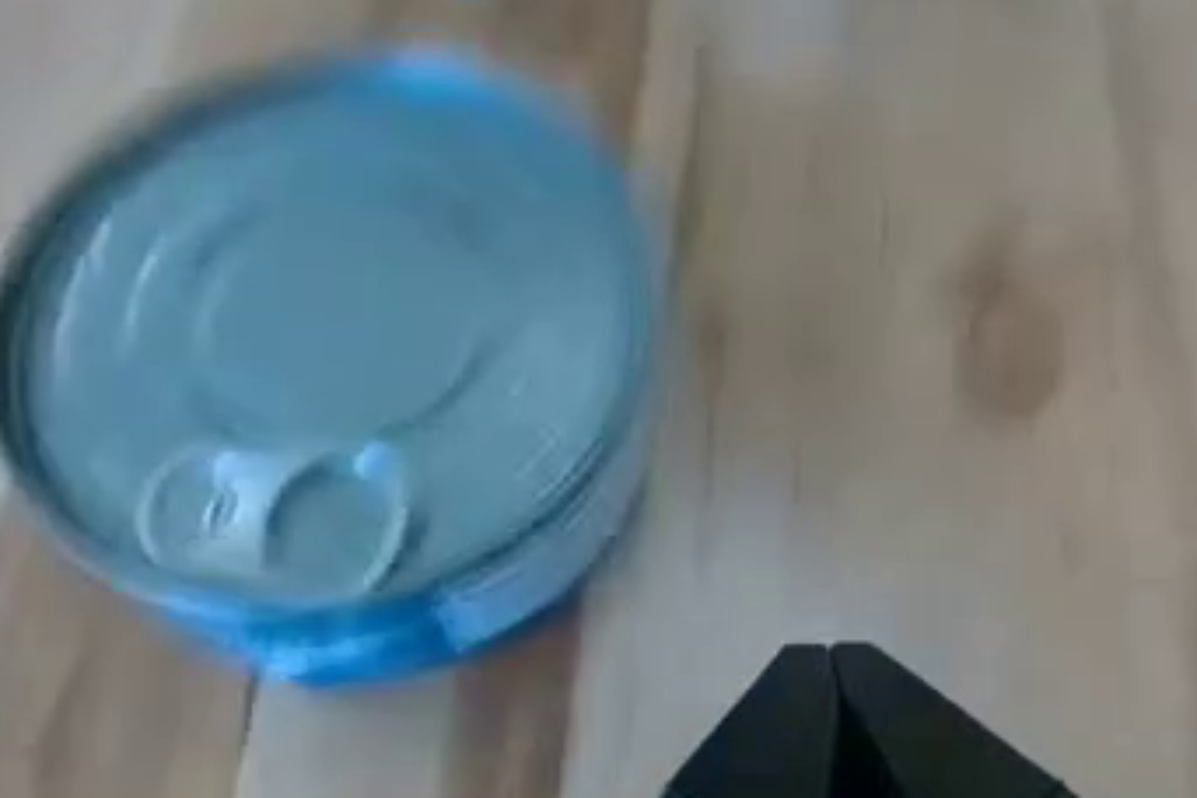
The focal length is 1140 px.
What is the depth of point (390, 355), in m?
0.146
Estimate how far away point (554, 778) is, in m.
0.152
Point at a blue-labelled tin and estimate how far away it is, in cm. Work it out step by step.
Location: (327, 313)
Edges: (16, 479), (657, 265)
Span in pixels = √((657 − 16)² + (479 − 265)²) = 676 px
Actual span ≈ 8.4 cm
Depth = focal length × actual span / span in pixels = 1140 × 8.4 / 676 = 14.2 cm
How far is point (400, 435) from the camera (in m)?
0.143
